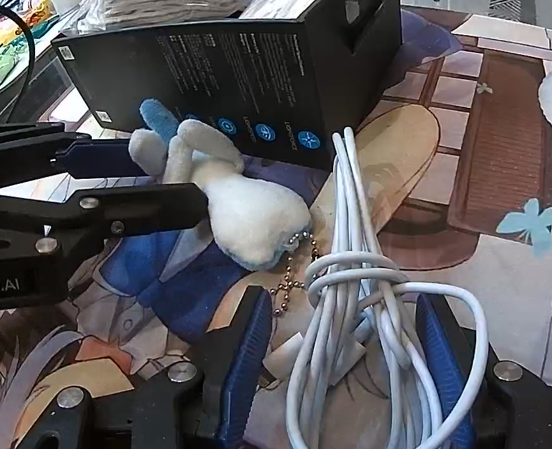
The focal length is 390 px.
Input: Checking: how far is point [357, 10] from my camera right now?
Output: 14.7 centimeters
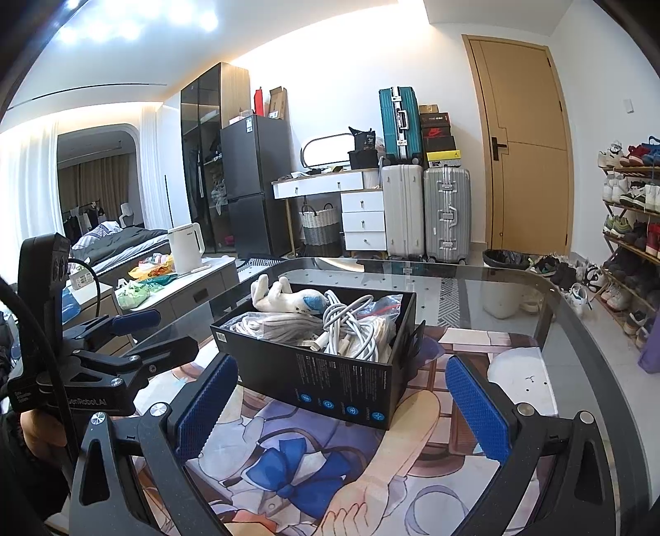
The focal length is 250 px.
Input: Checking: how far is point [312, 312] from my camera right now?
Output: 24.8 centimeters
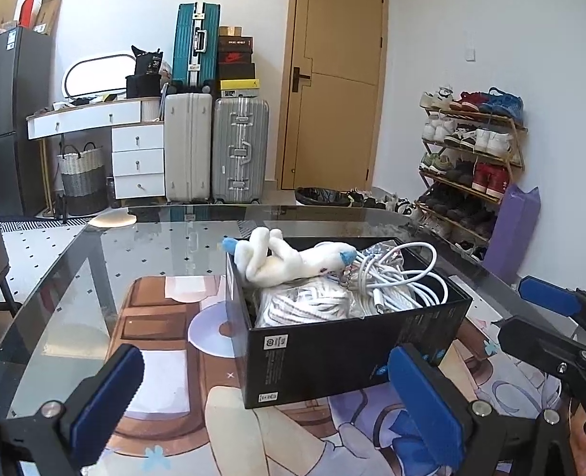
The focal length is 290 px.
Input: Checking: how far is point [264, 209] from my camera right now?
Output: 59.3 centimeters
